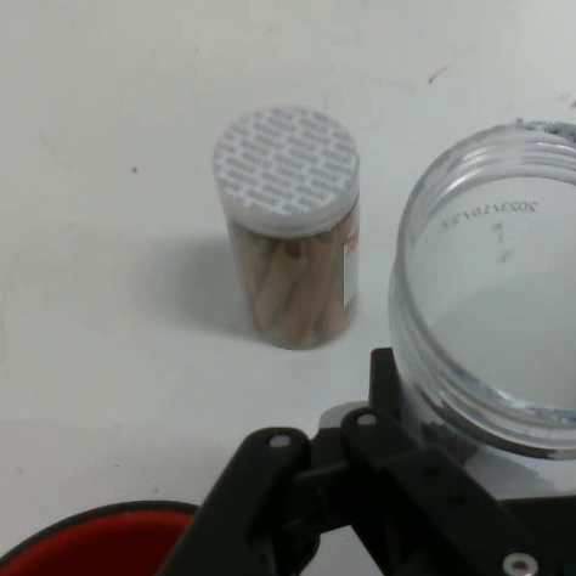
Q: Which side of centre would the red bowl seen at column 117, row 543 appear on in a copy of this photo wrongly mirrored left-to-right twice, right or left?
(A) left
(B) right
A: A
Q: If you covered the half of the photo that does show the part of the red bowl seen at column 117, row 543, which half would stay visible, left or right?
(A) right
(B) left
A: A
